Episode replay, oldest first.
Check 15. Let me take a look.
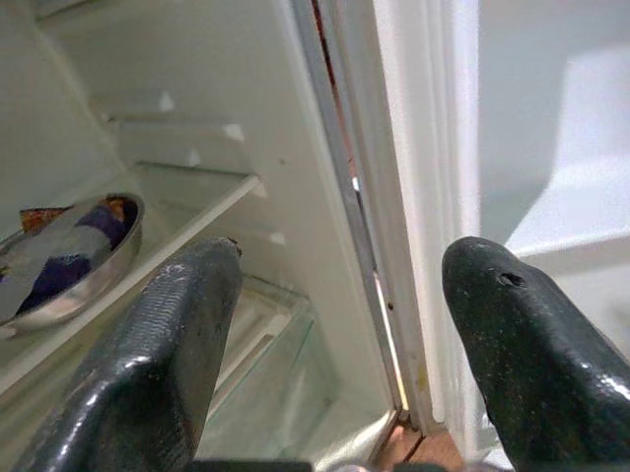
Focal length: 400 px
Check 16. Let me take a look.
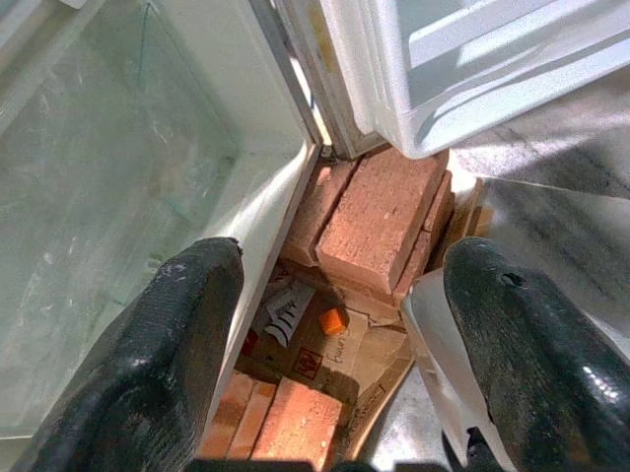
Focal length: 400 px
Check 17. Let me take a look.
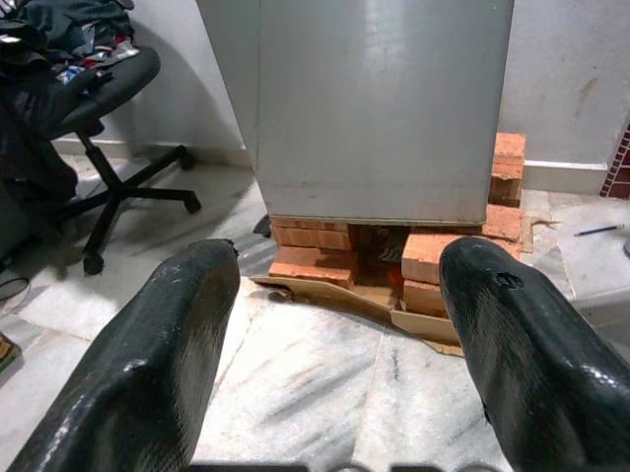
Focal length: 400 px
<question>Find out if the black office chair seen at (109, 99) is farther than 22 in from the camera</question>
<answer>Yes</answer>
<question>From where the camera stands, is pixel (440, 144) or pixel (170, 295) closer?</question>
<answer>pixel (170, 295)</answer>
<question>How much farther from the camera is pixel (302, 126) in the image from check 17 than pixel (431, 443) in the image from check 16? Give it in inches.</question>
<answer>6.6</answer>
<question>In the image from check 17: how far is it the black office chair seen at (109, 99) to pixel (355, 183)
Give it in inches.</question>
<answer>28.2</answer>
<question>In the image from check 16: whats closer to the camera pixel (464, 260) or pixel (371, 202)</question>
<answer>pixel (464, 260)</answer>
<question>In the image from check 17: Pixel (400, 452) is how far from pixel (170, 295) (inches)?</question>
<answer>29.3</answer>
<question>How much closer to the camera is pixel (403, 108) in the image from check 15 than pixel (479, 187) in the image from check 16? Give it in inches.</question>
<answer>16.9</answer>
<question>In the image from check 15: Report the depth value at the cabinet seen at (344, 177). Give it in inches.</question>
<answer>13.3</answer>
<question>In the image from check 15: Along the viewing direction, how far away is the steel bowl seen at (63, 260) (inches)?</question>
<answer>12.0</answer>
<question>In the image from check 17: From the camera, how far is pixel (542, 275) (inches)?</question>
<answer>2.9</answer>
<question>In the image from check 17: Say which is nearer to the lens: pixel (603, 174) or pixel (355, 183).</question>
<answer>pixel (355, 183)</answer>
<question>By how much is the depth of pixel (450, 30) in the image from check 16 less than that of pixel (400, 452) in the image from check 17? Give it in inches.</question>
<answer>16.4</answer>
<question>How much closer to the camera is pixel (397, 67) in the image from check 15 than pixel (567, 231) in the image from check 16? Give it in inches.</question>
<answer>14.6</answer>
